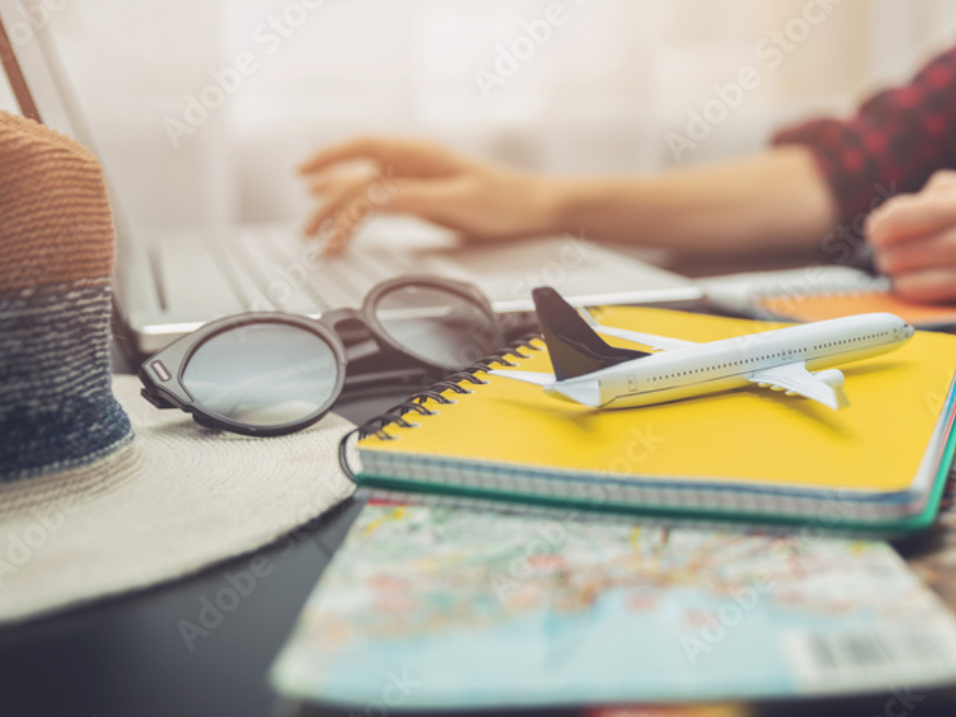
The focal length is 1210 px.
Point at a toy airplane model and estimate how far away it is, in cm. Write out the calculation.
Position in the image: (701, 359)
Edge pixels: (492, 371), (909, 338)
Size in the image = sqrt((909 - 492)^2 + (371 - 338)^2) = 418 px
Real size: about 12.4 cm
Depth = focal length * real size / size in the image = 1210 * 12.4 / 418 = 35.9 cm
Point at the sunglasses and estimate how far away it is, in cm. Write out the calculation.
Position in the image: (315, 354)
Edge pixels: (145, 397), (490, 312)
Size in the image = sqrt((490 - 145)^2 + (397 - 312)^2) = 355 px
Real size: about 11.7 cm
Depth = focal length * real size / size in the image = 1210 * 11.7 / 355 = 39.9 cm
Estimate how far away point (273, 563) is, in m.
0.298
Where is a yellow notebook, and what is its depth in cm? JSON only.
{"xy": [693, 439], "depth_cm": 32.6}
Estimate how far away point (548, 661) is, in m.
0.243
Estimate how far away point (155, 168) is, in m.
0.896
